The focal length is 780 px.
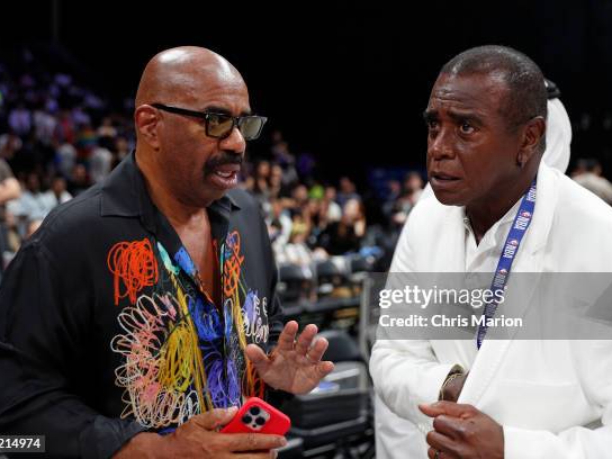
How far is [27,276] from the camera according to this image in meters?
1.72

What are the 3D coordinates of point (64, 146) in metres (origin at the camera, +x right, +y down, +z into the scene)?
(-3.95, -1.35, 12.81)

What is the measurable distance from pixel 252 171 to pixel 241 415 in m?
11.8

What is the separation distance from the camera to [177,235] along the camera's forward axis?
190 cm

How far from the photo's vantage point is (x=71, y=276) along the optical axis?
5.71ft

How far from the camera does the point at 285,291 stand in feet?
24.4

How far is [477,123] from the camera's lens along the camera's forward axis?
1689 millimetres

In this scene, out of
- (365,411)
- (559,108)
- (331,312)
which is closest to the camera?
(559,108)

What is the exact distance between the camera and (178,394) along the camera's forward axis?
185 cm

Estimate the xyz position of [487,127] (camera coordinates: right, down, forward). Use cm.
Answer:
(39, -22, 169)

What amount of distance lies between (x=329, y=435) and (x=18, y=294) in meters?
2.64

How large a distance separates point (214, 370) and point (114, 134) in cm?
1274

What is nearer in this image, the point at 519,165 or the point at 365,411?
the point at 519,165

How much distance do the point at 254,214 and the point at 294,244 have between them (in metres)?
6.62

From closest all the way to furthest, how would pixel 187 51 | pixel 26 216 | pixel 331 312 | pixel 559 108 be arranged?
pixel 187 51
pixel 559 108
pixel 331 312
pixel 26 216

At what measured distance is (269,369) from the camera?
1885 millimetres

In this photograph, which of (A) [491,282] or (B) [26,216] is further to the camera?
(B) [26,216]

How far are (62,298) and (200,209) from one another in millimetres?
487

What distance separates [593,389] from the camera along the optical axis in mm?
1530

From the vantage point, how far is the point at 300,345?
1.87 meters

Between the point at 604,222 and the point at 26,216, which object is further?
the point at 26,216

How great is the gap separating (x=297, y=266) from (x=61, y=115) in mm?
8669

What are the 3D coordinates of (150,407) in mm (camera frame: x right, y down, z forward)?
(-361, 413, 1813)
